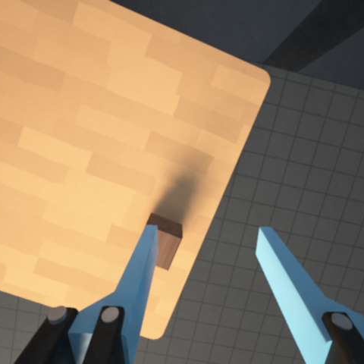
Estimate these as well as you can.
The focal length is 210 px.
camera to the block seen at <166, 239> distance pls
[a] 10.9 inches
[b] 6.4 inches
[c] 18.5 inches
[b] 6.4 inches
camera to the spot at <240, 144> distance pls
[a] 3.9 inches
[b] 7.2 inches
[b] 7.2 inches
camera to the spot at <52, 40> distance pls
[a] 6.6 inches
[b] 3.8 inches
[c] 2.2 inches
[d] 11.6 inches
[a] 6.6 inches
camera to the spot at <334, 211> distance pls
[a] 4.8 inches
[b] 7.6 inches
[b] 7.6 inches
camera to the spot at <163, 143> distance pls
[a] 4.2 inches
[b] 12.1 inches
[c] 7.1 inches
[c] 7.1 inches
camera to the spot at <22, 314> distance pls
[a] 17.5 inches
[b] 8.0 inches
[b] 8.0 inches
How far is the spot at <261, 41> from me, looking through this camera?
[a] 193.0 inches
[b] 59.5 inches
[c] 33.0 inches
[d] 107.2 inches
[c] 33.0 inches
